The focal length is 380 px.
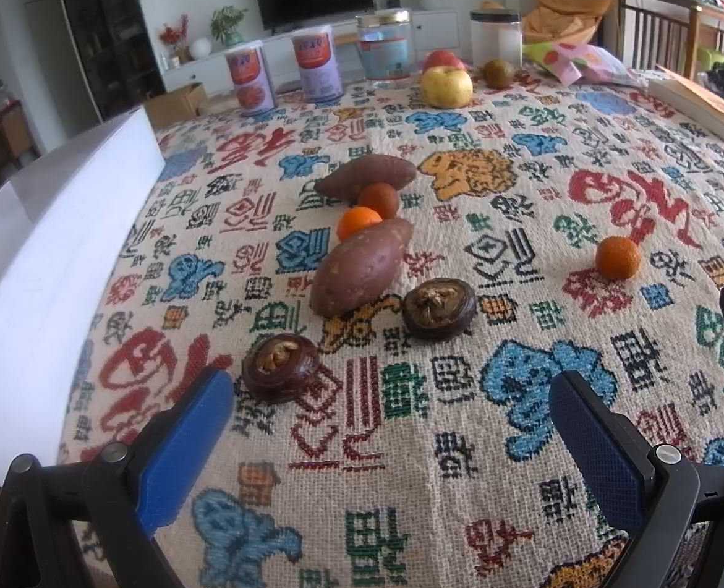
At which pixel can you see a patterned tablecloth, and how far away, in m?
(456, 441), 0.172 m

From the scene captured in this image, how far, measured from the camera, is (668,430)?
0.141 meters

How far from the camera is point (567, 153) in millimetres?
332

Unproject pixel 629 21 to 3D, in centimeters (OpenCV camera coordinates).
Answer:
(161.5, -163.5, 144.3)

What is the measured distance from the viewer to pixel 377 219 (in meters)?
0.263

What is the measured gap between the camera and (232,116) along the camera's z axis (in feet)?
1.946

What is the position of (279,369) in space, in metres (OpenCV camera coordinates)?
(-0.044, 0.040, 0.195)

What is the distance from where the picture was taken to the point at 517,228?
0.876 ft

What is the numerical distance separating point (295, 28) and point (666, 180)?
2982 mm

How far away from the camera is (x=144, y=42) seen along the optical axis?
7.414ft

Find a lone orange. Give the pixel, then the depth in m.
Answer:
(617, 256), 0.203 m

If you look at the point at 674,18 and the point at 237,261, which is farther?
the point at 674,18

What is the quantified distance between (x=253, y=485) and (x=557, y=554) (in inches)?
5.81

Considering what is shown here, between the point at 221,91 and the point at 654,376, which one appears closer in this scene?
the point at 654,376

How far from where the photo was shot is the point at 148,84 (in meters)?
2.522

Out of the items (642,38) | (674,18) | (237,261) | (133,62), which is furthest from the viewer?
(133,62)

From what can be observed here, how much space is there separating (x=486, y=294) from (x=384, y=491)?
13.3cm

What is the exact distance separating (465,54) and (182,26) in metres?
2.310

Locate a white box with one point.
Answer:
[36, 249]

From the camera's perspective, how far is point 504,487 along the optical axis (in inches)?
5.89
